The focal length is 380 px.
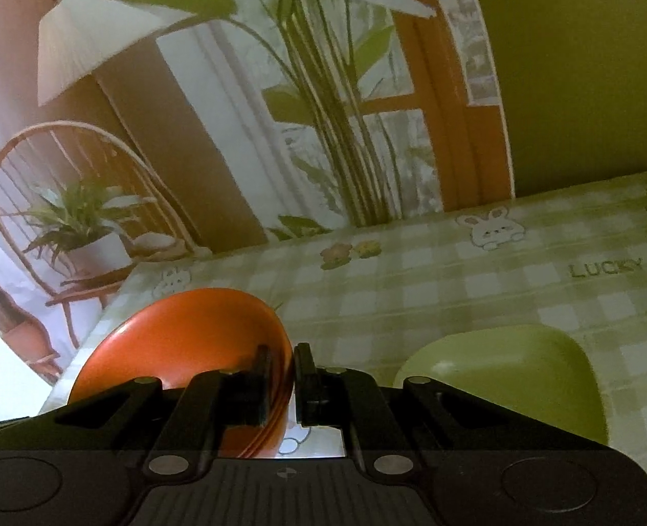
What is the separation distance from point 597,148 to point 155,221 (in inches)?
27.87

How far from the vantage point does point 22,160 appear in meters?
0.49

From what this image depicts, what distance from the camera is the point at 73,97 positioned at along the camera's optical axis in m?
0.43

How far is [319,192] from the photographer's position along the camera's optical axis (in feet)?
1.81

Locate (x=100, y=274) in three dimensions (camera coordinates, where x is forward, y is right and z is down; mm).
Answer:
(684, -450, 24)

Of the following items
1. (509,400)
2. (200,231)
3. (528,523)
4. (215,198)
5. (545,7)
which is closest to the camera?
(528,523)

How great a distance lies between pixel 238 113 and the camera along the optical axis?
0.47 meters

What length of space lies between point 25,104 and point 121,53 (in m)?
0.20

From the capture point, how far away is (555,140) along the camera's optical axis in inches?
17.25

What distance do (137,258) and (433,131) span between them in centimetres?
55.5

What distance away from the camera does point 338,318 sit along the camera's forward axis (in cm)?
39.7

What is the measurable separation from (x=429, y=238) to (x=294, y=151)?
214mm

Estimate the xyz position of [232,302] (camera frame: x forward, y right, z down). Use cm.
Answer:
(17.5, -4.2, 1.9)

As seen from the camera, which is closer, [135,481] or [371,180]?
[135,481]

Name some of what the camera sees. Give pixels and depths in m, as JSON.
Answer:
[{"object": "light green plate", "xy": [504, 381], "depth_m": 0.261}]

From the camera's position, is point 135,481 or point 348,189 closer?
point 135,481

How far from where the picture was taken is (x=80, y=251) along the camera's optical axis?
63.8cm

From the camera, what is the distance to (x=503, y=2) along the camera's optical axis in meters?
0.34
